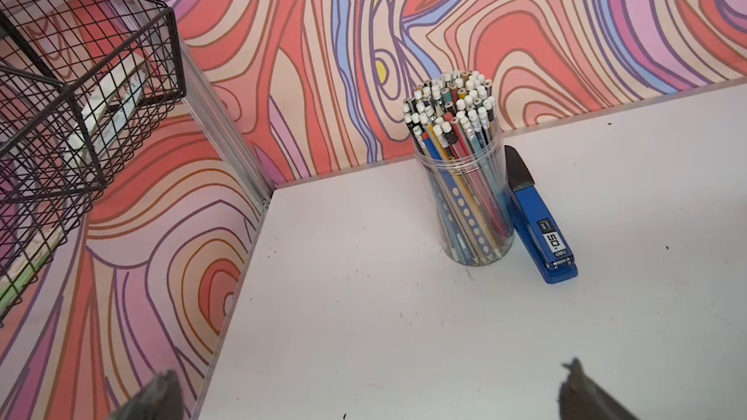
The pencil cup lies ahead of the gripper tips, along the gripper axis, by 10.0 in.
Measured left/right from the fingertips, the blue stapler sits 6.9 in right.
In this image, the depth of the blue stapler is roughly 15.6 in.
